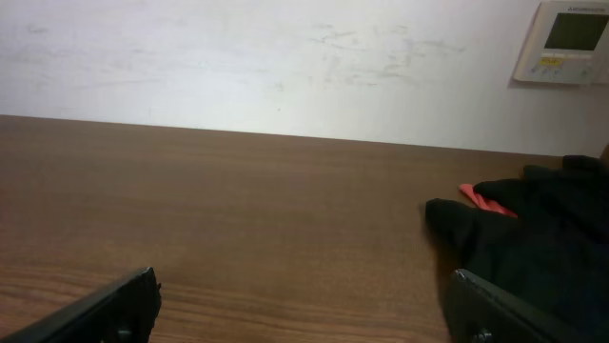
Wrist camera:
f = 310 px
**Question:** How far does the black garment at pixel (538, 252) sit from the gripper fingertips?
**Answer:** Approx. 33.5 cm

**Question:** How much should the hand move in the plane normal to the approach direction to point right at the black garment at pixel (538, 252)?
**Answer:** 24.4 cm to the right, then 13.8 cm down

